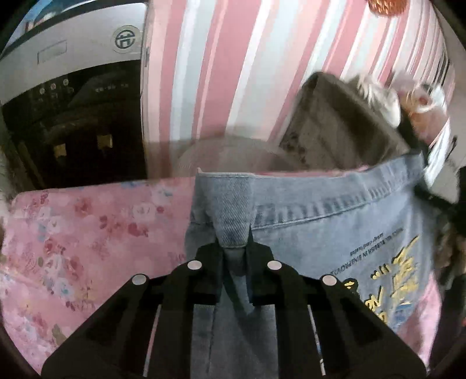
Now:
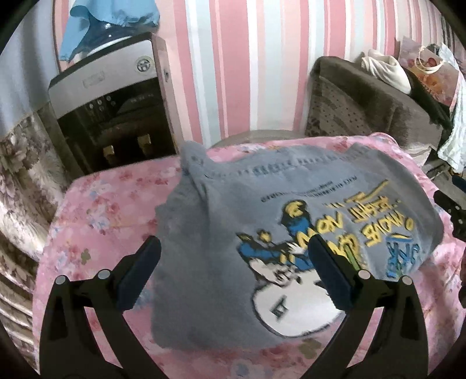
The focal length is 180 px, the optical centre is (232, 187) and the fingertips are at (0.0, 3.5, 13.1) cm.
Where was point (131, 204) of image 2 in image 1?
[99, 264]
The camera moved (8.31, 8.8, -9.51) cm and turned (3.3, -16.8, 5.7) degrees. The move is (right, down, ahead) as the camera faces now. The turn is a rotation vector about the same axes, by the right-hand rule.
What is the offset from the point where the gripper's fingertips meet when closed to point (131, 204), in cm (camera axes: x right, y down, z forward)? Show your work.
In image 1: (99, 264)
Lens distortion: too large to triangulate
Depth by eye ≈ 29.0 cm
Right of the camera ≈ -18.5 cm
Down from the camera ≈ 3.1 cm
From the fingertips = (right, down, depth) - fingertips = (-18.5, 3.1, 29.0) - (0.0, 3.5, 13.1) = (-18.5, -0.4, 15.9) cm
Would closing now pinch that exact spot? no
